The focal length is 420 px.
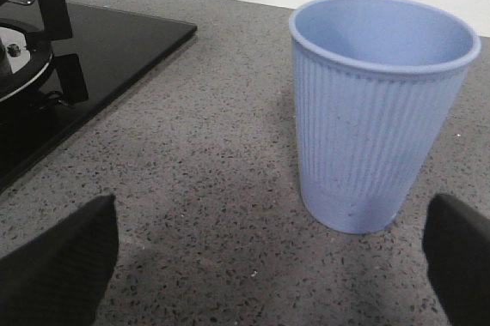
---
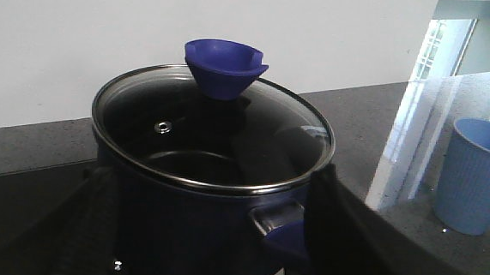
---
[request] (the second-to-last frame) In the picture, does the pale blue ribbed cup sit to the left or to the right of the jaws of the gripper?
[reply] Right.
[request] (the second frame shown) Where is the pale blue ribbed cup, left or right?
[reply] Right.
